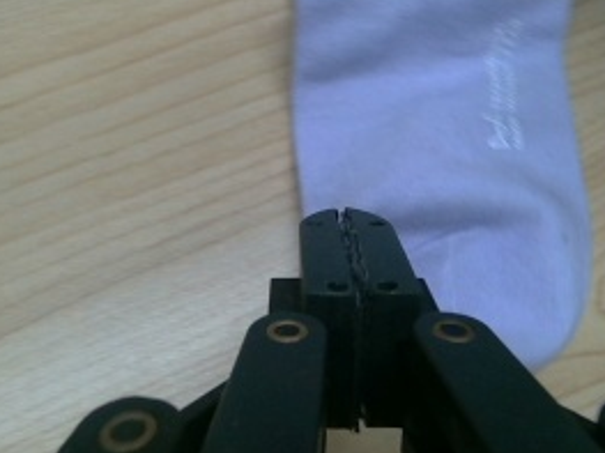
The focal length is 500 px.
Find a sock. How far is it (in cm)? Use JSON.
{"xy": [438, 141], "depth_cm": 12.6}
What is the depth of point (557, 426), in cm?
5.3
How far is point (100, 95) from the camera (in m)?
0.145
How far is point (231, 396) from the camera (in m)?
0.059
